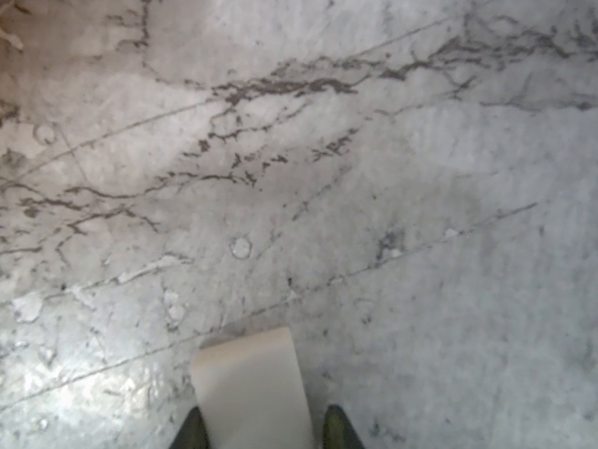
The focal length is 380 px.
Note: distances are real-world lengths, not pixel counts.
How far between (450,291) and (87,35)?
0.347 ft

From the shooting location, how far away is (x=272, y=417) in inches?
3.51

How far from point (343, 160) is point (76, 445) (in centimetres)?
9.5

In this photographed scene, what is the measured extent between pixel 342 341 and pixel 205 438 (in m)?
0.039

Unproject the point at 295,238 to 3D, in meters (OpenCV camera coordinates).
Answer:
(-0.001, 0.003, 0.094)

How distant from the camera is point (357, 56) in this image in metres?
0.091

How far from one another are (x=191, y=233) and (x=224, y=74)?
0.036m

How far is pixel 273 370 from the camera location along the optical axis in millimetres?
89

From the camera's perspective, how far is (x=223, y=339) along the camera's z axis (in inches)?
3.69

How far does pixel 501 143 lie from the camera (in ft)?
0.321

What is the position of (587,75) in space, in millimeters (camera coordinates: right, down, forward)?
(70, -34, 98)

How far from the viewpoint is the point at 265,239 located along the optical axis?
3.66 inches

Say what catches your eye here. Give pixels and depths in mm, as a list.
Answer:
- white eraser [254, 426]: 89 mm

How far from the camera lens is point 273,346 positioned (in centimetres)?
8.9

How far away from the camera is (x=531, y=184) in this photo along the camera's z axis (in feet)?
0.327
